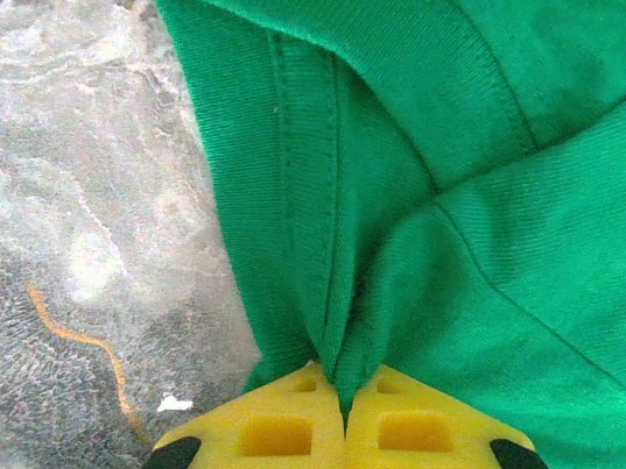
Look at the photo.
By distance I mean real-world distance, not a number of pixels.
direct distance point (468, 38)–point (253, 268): 6 cm.
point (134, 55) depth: 8 cm.
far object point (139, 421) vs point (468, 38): Point (139, 421).
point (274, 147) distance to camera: 8 cm.
